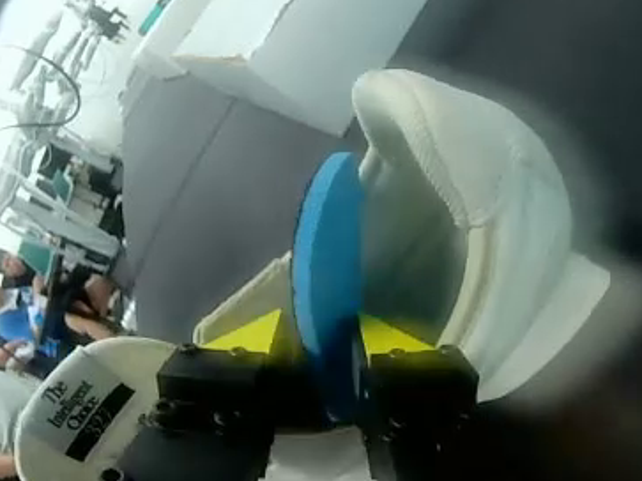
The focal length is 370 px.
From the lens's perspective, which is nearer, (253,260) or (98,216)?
(253,260)

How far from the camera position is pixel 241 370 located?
3.18 inches

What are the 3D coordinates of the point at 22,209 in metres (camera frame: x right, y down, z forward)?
(-1.594, -0.083, 1.527)

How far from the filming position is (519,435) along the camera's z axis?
0.131m

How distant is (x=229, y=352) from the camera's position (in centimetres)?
9.0

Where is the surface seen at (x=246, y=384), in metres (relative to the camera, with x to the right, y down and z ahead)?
(-0.016, 0.032, 0.076)

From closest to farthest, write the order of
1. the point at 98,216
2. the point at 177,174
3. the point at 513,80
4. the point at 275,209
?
the point at 513,80
the point at 275,209
the point at 177,174
the point at 98,216

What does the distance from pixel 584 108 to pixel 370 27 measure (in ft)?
0.575

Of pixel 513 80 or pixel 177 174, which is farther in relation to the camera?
pixel 177 174

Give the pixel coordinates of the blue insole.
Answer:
[328,262]

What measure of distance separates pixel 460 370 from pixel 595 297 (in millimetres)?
92

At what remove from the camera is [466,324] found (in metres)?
0.094

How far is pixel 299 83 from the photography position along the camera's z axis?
0.250 meters

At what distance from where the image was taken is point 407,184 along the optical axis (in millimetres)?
129

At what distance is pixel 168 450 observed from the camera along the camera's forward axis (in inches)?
2.49

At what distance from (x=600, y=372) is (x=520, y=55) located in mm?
184

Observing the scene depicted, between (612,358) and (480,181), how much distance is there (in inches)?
4.16

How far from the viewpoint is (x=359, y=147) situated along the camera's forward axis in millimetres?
266
